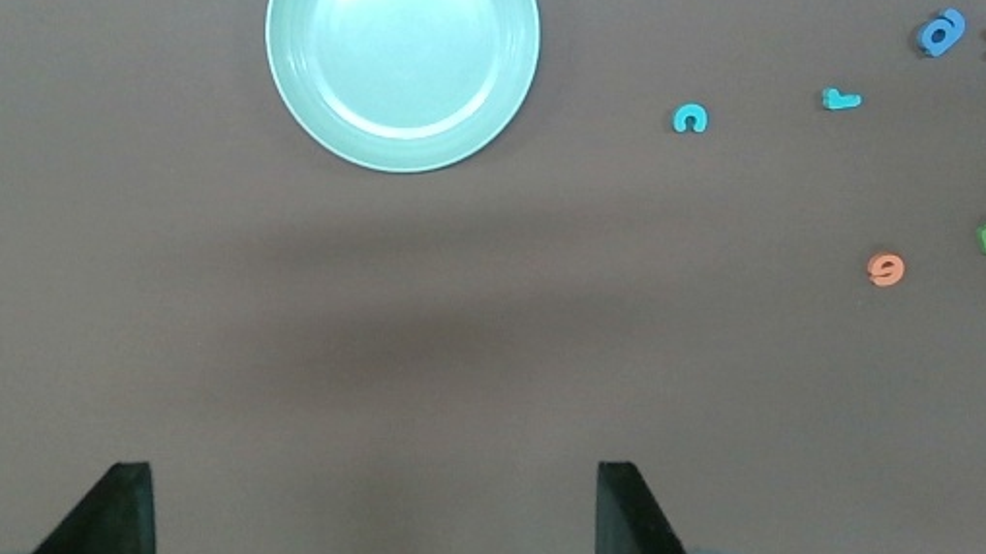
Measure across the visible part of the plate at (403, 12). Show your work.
True span ≈ 19.7 cm
Edges: (266, 32), (539, 32)
Apparent span = 539 − 266 = 273 px
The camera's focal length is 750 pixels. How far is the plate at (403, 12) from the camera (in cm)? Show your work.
Depth = focal length × true span ÷ apparent span = 750 × 19.7 ÷ 273 = 54.1 cm
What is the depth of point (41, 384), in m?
0.622
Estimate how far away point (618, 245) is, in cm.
59.4
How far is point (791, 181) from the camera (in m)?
0.583
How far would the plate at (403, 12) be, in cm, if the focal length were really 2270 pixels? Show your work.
Depth = focal length × true span ÷ apparent span = 2270 × 19.7 ÷ 273 = 163.8 cm
